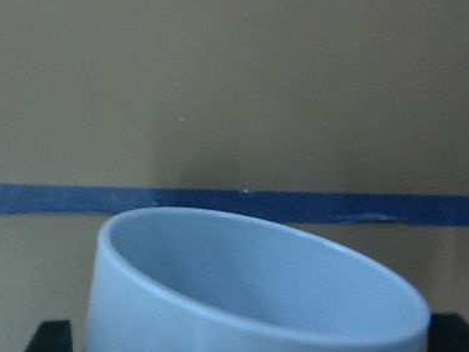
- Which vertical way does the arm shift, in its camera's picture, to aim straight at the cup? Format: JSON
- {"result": "up"}
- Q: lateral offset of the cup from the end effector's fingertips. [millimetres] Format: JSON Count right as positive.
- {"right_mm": -7}
